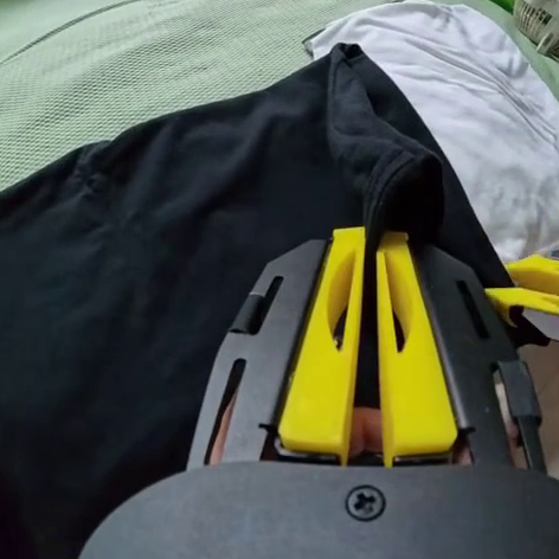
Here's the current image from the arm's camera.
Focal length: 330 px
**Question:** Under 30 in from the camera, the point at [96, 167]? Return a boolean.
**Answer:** True

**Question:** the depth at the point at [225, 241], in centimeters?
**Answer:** It's 34.5 cm away.

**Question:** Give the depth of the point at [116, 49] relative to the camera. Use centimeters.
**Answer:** 47.6 cm from the camera.

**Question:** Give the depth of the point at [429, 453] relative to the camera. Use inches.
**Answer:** Estimated at 2.4 in.

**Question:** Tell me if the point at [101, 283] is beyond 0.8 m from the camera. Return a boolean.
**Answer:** False

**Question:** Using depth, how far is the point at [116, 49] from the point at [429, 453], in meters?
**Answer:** Just about 0.683 m.

